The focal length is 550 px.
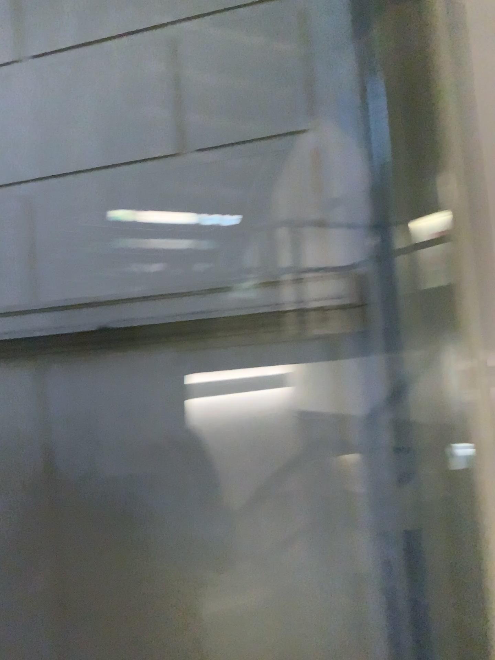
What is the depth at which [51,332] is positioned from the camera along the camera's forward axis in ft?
5.25

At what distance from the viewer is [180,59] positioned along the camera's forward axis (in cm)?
165

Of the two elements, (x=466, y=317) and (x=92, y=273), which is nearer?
(x=466, y=317)

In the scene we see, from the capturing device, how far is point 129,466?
162cm

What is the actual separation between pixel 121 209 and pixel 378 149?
0.77m

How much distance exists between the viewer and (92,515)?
1.66 metres

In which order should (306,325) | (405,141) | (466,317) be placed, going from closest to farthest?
(466,317)
(405,141)
(306,325)

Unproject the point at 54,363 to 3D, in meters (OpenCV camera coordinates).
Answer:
(-0.59, 0.12, 1.68)

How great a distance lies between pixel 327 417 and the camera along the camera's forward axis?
1520mm

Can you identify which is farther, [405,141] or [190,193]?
[190,193]

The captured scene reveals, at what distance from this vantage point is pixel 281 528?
152 centimetres

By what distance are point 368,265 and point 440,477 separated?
0.56m

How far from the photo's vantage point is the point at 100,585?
64.4 inches

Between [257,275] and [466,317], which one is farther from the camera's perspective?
[257,275]

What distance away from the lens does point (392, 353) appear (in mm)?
1443

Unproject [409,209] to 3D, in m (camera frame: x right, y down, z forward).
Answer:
(0.40, -0.28, 1.36)

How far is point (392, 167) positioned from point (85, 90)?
3.24 ft

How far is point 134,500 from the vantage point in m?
1.62

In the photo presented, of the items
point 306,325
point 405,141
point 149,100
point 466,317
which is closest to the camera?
point 466,317

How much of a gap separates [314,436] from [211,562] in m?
0.46

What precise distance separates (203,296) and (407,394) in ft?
2.01

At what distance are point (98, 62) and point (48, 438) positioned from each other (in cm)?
118

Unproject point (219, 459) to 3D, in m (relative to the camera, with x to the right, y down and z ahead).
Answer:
(-0.08, 0.39, 1.58)
